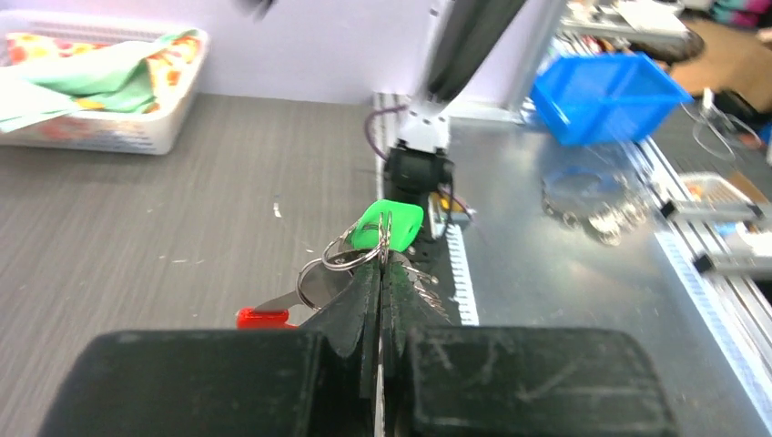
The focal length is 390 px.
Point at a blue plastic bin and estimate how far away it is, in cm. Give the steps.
Position in the image: (588, 81)
Edge pixels: (608, 54), (614, 141)
Size in the image = √((614 − 608)² + (141 − 54)²) = 87 px
Physical size ≈ 17.9 cm
Depth = focal length × physical size ÷ size in the image = 390 × 17.9 ÷ 87 = 80.2 cm
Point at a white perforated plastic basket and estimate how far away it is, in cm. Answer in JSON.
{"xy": [103, 131], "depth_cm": 56.6}
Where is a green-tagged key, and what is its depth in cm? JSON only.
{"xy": [365, 236], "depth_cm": 14.0}
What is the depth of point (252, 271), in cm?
52.3
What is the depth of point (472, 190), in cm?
66.8
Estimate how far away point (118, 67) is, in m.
0.571
